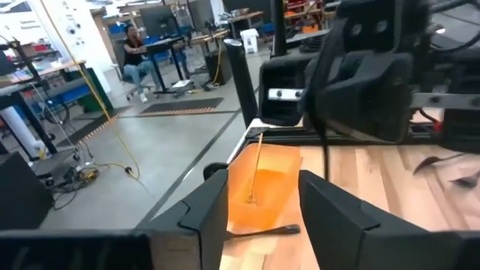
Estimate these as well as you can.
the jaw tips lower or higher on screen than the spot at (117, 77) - Lower.
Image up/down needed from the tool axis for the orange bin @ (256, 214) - Down.
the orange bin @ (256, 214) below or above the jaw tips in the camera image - Below.
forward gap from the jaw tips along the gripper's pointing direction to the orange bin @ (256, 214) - 251 mm.
